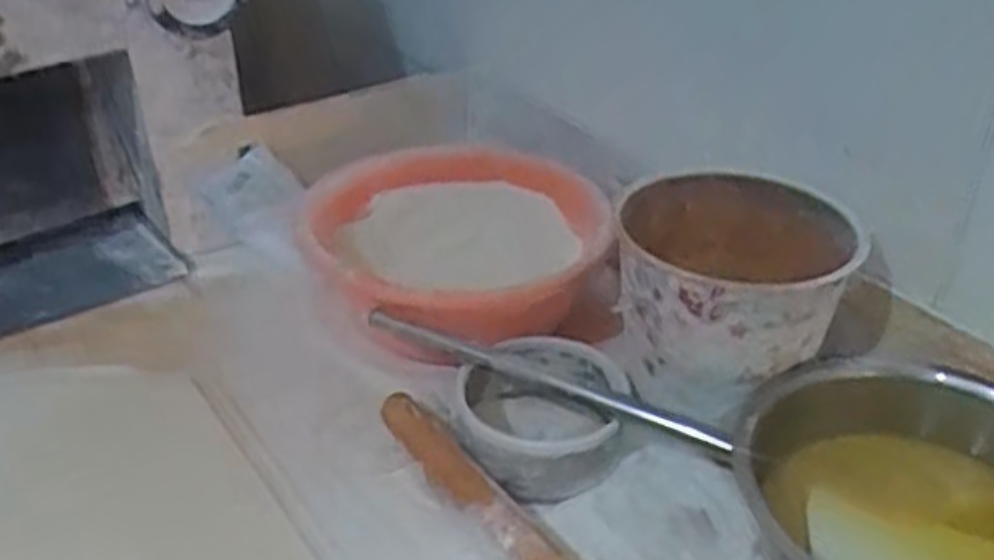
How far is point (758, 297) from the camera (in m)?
0.70
